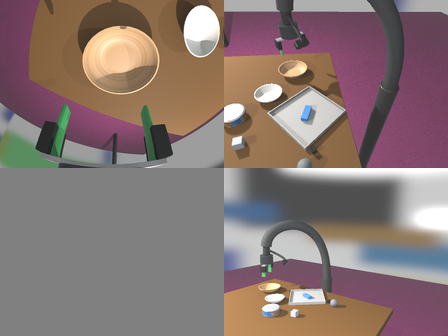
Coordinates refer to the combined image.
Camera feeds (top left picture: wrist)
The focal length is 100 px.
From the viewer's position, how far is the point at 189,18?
127 mm

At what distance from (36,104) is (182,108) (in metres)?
2.726

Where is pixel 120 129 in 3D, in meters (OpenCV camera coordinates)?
(0.215, 1.136, 2.383)

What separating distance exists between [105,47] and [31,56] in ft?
0.637

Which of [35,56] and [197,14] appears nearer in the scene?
[197,14]

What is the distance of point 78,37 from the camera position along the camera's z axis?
176 mm

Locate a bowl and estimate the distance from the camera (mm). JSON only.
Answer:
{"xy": [120, 59], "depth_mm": 201}

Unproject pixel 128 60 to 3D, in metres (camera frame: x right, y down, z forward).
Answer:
(0.032, -0.046, 0.201)

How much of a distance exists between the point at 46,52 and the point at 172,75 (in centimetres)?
30.4

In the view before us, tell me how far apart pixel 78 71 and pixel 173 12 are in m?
0.237

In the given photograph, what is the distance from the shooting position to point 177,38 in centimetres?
16.3

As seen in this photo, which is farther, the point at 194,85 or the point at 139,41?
the point at 194,85

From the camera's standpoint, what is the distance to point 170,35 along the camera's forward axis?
162 millimetres

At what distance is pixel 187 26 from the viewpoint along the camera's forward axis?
140mm

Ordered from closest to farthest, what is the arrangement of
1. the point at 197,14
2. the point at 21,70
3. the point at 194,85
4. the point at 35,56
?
the point at 197,14
the point at 35,56
the point at 194,85
the point at 21,70

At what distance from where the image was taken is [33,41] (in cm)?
17.6

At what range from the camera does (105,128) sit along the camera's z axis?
94.67 inches

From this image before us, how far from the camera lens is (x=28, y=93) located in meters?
1.770
